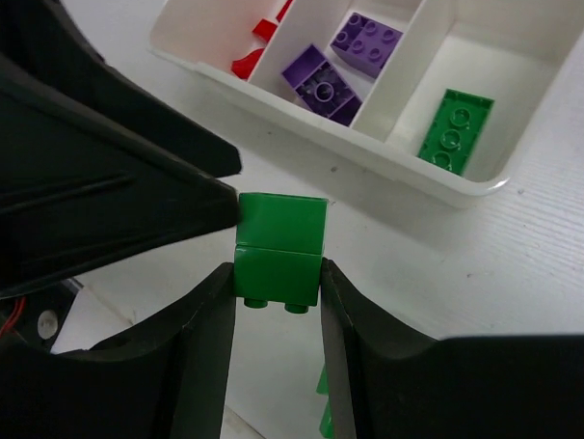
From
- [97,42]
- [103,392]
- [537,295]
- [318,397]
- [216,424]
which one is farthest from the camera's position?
[97,42]

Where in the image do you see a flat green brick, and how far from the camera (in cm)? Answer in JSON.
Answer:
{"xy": [454, 130], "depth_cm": 24.9}

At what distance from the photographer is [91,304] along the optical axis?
14.83 inches

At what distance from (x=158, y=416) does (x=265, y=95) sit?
0.192m

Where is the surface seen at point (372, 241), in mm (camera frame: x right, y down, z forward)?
(58, 16, 277)

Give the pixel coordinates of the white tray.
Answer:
(406, 174)

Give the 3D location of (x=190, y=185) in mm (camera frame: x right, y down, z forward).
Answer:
(-31, -10, 117)

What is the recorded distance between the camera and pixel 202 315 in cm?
9.2

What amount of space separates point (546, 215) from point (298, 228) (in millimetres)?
188

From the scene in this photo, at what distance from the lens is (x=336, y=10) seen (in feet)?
0.978

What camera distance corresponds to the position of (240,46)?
33.8 centimetres

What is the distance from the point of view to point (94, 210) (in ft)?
0.371

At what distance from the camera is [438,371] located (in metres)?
0.037

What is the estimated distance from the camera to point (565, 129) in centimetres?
23.9

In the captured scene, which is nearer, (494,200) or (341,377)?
(341,377)

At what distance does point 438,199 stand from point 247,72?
19.2 centimetres

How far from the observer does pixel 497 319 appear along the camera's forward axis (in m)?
0.237

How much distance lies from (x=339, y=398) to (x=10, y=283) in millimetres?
96

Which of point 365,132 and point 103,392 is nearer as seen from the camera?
point 103,392
